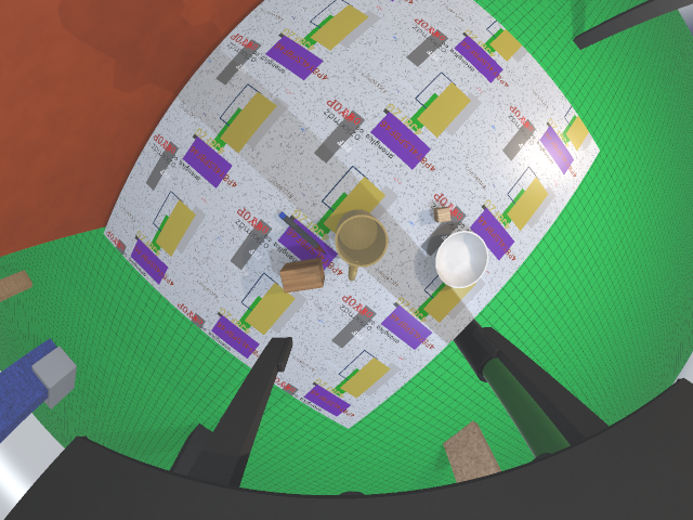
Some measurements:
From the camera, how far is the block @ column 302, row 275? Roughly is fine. 47 cm
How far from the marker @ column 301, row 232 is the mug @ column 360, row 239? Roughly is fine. 11 cm
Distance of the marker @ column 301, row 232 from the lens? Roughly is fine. 50 cm
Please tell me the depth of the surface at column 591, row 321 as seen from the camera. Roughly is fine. 127 cm
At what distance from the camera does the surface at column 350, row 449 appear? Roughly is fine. 145 cm
